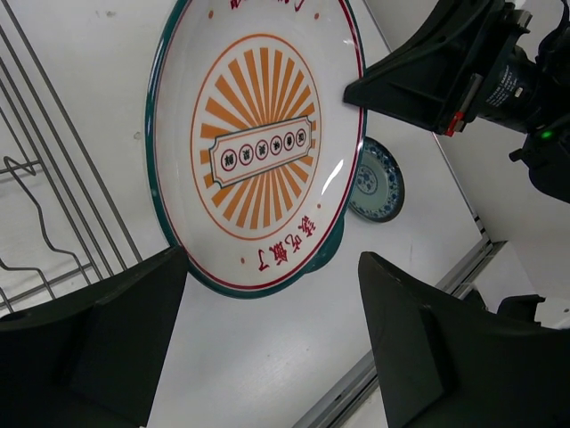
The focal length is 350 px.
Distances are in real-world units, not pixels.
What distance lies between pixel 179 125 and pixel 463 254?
66.9 cm

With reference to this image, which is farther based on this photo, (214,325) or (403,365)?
(214,325)

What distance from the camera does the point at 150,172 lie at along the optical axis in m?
0.138

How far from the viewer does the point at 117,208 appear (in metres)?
0.375

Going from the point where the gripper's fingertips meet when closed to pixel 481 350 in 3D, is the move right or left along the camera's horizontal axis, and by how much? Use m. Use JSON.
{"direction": "right", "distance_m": 0.038}

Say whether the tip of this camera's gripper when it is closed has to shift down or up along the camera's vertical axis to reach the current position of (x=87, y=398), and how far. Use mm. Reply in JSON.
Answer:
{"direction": "down", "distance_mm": 24}

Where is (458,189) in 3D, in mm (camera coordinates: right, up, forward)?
(362, 58, 727)

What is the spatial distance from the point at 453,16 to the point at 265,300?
34.4cm

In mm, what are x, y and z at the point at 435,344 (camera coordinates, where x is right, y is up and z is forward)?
(32, -27, 73)

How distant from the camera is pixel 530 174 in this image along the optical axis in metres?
0.320

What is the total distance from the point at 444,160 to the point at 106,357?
76.3cm

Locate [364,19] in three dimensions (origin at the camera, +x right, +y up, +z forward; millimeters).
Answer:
(165, 409, 718)

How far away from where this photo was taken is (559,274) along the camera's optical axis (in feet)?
2.343

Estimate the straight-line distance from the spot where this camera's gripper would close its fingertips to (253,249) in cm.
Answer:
6.8

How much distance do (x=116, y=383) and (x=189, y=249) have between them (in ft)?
0.252

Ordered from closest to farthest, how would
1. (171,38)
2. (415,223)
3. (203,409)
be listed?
(171,38) < (203,409) < (415,223)

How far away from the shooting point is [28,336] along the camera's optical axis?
0.197ft

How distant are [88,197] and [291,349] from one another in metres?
0.293

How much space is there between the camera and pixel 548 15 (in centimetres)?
58.0

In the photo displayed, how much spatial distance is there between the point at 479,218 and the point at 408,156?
26.1cm

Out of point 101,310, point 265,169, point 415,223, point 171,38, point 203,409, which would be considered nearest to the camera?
point 101,310

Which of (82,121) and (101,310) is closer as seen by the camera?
(101,310)

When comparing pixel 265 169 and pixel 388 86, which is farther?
pixel 388 86

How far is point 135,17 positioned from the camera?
17.55 inches

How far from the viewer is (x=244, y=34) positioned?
0.173 meters

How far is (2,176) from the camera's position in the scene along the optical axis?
0.329 m

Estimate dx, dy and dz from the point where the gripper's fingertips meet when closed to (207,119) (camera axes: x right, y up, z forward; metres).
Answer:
(-0.031, 0.063, 0.017)
